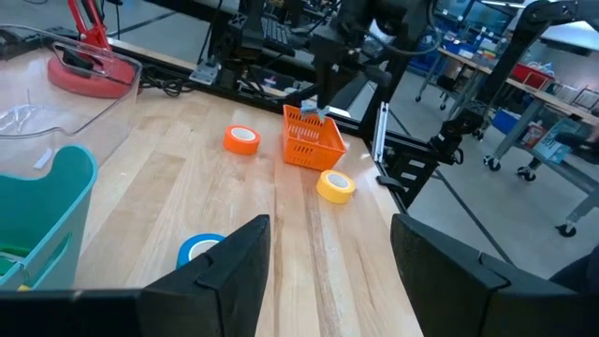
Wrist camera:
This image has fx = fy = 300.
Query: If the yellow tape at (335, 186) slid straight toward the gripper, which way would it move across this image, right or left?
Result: Left.
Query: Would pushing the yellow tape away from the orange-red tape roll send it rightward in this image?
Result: Yes.
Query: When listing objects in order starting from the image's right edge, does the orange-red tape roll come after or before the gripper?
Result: After.
